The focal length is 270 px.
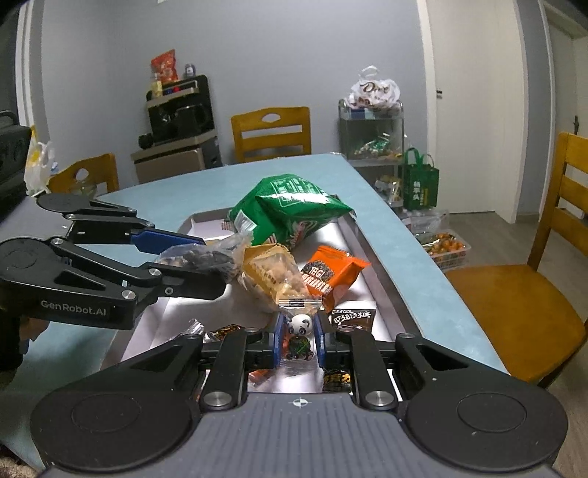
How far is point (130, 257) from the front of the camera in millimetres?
330

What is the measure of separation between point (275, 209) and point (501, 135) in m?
2.28

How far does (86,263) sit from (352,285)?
195 millimetres

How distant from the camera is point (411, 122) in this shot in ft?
4.82

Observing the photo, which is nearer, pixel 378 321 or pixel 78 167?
pixel 378 321

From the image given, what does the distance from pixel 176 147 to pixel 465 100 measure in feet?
6.20

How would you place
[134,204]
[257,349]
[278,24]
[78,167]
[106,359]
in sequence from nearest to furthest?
[257,349] → [106,359] → [134,204] → [78,167] → [278,24]

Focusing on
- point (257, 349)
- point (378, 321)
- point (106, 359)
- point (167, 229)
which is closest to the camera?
point (257, 349)

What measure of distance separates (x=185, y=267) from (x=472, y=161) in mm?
2190

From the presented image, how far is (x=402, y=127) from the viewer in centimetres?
129.9

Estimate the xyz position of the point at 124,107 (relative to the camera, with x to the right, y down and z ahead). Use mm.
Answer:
(-1174, -952, 1346)

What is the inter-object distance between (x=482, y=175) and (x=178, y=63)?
2.31 metres

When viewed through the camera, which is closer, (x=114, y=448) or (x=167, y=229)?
(x=114, y=448)

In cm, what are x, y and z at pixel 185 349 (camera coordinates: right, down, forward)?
(-3.6, 3.1, 7.6)

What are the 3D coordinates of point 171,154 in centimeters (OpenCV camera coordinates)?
(-64.2, -47.8, 118.8)

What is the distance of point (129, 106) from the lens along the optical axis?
1348 millimetres

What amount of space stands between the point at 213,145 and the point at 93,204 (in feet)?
4.67

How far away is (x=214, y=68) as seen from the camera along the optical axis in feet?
4.22

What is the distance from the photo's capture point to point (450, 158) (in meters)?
1.69

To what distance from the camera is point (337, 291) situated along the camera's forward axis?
0.607 feet

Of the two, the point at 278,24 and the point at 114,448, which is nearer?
the point at 114,448

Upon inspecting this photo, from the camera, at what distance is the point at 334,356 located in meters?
0.09

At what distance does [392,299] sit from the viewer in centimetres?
17.7
